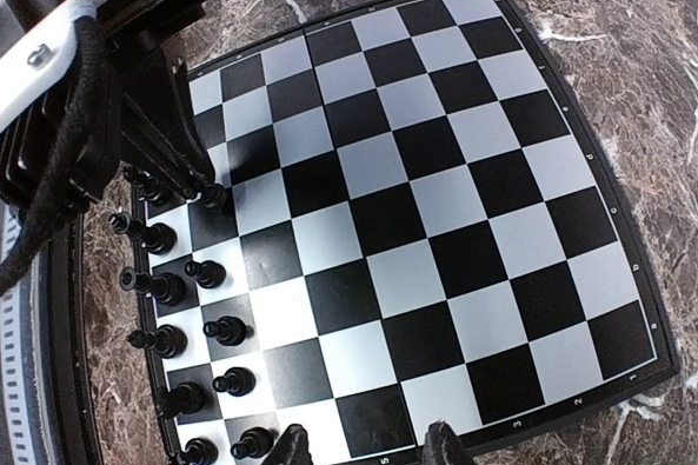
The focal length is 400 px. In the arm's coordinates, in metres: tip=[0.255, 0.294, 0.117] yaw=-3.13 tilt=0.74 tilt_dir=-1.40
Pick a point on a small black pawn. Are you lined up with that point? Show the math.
Small black pawn: pixel (237, 383)
Going straight down, the gripper lands at: (396, 400)
Gap right in the image ≈ -0.078 m
Gap up in the image ≈ 0.007 m
Image right, in the arm's axes = (cos(yaw), sin(yaw)) = (cos(-3.13), sin(-3.13)) = (-1.000, -0.012)
Image up, in the arm's axes = (-sin(yaw), cos(yaw)) = (0.012, -1.000)
Move = gap right × image right + gap up × image up = -0.078 × (-1.000, -0.012) + 0.007 × (0.012, -1.000) = (0.078, -0.006) m
New position = tip + move = (0.255, 0.294) + (0.078, -0.006) = (0.333, 0.288) m
Distance to move = √(0.078² + (-0.006)²) = 0.078 m
Lined up (within 0.02 m)? 0.078 ≥ 0.02, so no
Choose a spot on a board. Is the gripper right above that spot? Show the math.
Board: pixel (425, 239)
Going straight down, the gripper lands at: (396, 400)
Gap right in the image ≈ 0.016 m
Gap up in the image ≈ 0.078 m
Image right, in the arm's axes = (cos(yaw), sin(yaw)) = (cos(-3.13), sin(-3.13)) = (-1.000, -0.012)
Image up, in the arm's axes = (-sin(yaw), cos(yaw)) = (0.012, -1.000)
Move = gap right × image right + gap up × image up = 0.016 × (-1.000, -0.012) + 0.078 × (0.012, -1.000) = (-0.015, -0.078) m
New position = tip + move = (0.255, 0.294) + (-0.015, -0.078) = (0.240, 0.216) m
Distance to move = √((-0.015)² + (-0.078)²) = 0.079 m
Lined up (within 0.02 m)? 0.079 ≥ 0.02, so no
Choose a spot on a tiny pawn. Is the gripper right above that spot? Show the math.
Tiny pawn: pixel (228, 330)
Going straight down, the gripper lands at: (396, 400)
Gap right in the image ≈ -0.084 m
Gap up in the image ≈ 0.033 m
Image right, in the arm's axes = (cos(yaw), sin(yaw)) = (cos(-3.13), sin(-3.13)) = (-1.000, -0.012)
Image up, in the arm's axes = (-sin(yaw), cos(yaw)) = (0.012, -1.000)
Move = gap right × image right + gap up × image up = -0.084 × (-1.000, -0.012) + 0.033 × (0.012, -1.000) = (0.084, -0.032) m
New position = tip + move = (0.255, 0.294) + (0.084, -0.032) = (0.339, 0.262) m
Distance to move = √(0.084² + (-0.032)²) = 0.090 m
Lined up (within 0.02 m)? 0.090 ≥ 0.02, so no
